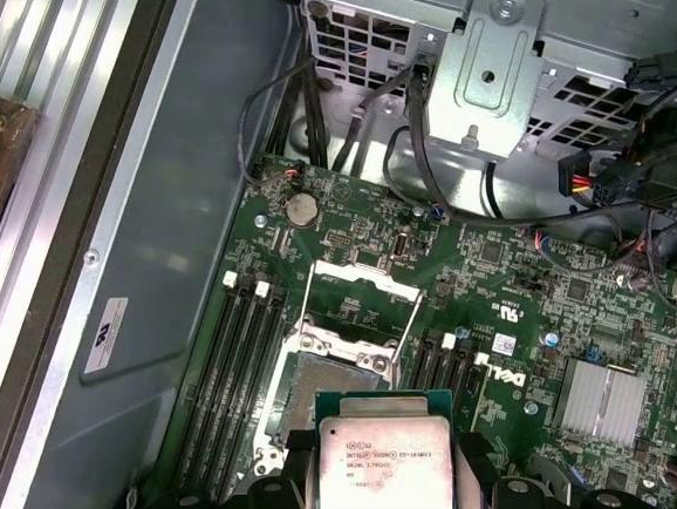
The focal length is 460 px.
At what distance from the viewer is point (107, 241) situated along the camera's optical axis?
0.489ft

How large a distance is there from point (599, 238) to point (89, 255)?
29.5cm

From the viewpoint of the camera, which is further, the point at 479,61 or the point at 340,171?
the point at 340,171

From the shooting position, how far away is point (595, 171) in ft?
0.84

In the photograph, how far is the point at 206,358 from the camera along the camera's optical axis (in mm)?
289

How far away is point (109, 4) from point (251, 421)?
0.31m

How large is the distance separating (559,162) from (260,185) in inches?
7.02

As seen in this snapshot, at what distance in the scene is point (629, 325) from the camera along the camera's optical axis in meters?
0.28

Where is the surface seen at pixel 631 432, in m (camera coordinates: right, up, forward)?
(0.175, -0.106, 0.270)

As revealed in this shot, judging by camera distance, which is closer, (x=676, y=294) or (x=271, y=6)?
(x=271, y=6)

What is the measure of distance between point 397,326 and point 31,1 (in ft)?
1.15

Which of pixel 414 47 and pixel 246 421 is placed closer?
pixel 414 47

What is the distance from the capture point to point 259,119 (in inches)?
11.34

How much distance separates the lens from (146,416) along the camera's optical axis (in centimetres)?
26.4

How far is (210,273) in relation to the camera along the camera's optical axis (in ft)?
0.94

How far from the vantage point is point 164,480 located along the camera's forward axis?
0.28 meters

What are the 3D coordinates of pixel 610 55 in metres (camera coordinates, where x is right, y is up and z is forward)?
(0.131, 0.096, 0.218)

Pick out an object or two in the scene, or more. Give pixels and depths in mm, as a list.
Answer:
- silver drive cage (490, 69): 217 mm
- cpu cover (339, 272): 293 mm
